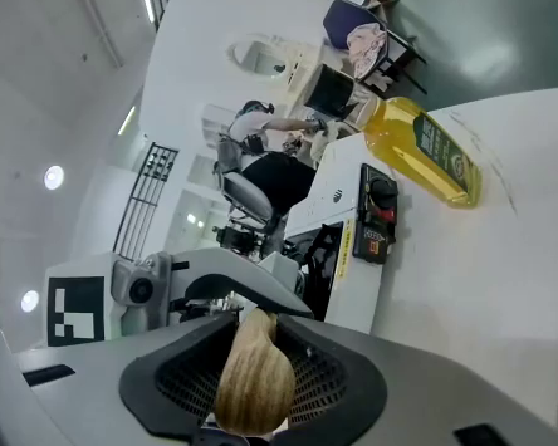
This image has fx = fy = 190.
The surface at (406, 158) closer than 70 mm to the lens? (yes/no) no
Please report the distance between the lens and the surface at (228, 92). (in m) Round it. Estimated at 2.18 m.
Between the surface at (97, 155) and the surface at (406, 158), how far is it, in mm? ~5592 mm
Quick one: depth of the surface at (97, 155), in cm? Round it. The surface at (97, 155) sits about 320 cm away.
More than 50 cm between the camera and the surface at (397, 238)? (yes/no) no
